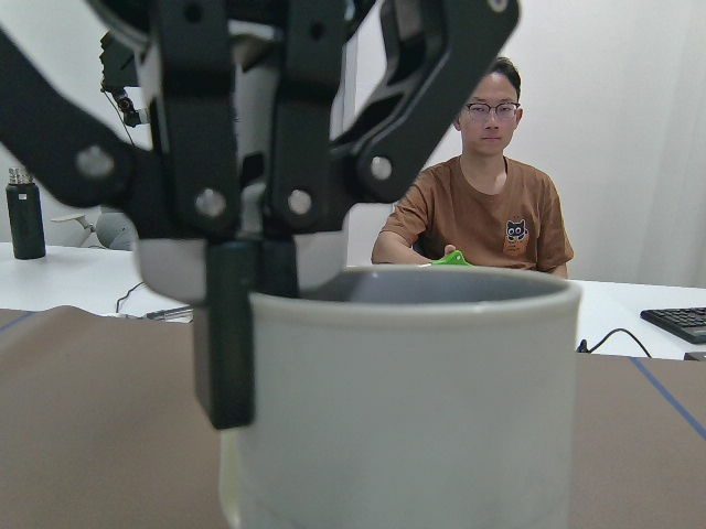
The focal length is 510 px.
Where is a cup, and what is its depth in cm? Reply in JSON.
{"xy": [415, 386], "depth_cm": 9.2}
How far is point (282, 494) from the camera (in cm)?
10.3
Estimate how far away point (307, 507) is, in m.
0.10
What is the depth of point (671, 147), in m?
2.37
